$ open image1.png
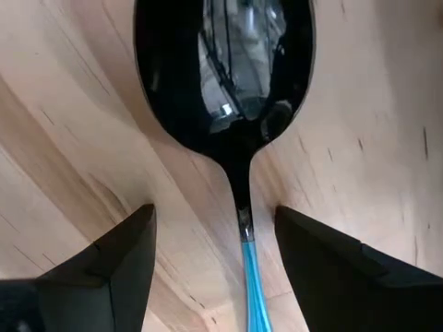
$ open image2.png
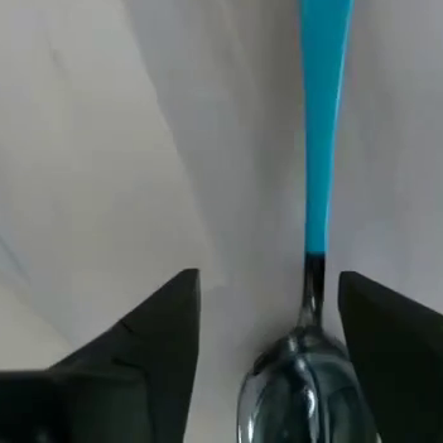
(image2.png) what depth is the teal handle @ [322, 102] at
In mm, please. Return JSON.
{"value_mm": 92}

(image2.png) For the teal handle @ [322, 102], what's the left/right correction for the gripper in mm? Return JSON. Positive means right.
{"right_mm": 8}

